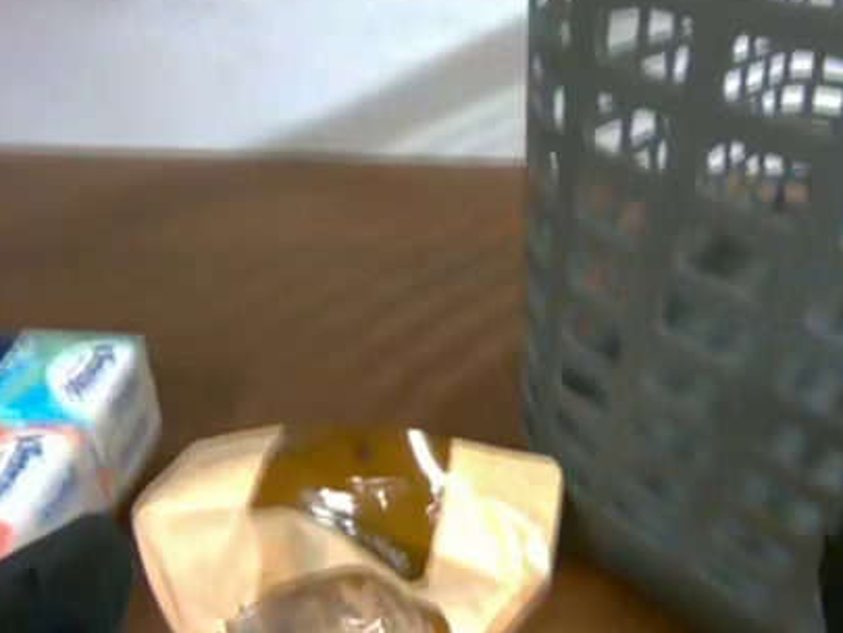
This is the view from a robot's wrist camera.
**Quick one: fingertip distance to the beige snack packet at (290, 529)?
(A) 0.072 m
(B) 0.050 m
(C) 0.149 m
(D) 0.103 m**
C

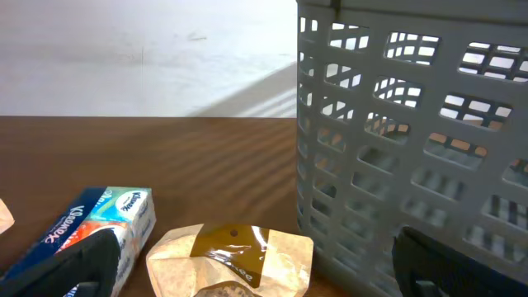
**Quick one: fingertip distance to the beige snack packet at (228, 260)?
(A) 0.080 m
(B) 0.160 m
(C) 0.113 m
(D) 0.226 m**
B

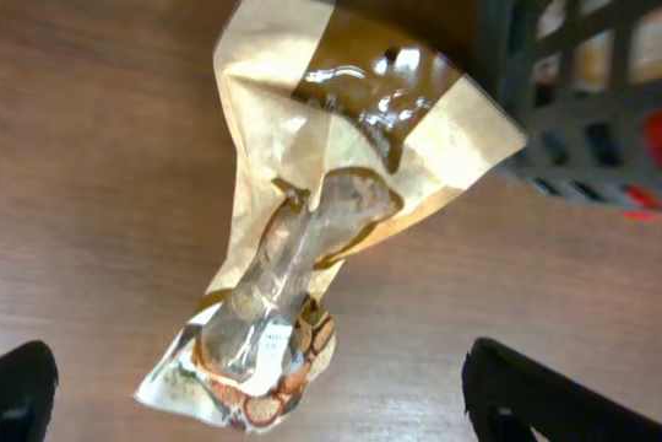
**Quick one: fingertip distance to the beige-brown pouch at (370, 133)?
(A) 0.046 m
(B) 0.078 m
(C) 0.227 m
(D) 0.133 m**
D

